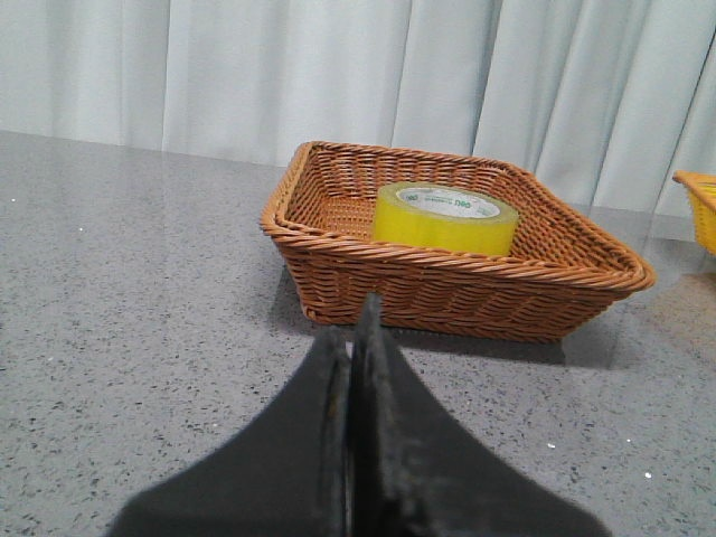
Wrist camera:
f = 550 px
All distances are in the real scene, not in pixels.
How far off is the spot at (140,142) from the spot at (592,194)?
Answer:
~65.1 centimetres.
How far off is the spot at (162,379) from the spot at (21,33)?
Answer:
~64.8 centimetres.
How far off is the spot at (695,408) from the spot at (674,95)?
Answer:
~57.9 centimetres.
Are the camera and the spot at (592,194) separated by more than 40 centimetres? Yes or no?
Answer:
Yes.
Is the spot at (99,383) nearer the camera than the spot at (140,142), or is it the reverse?
Answer:
The spot at (99,383).
How far from the camera would you say the spot at (162,379) is?
Answer:
~27.6 centimetres.
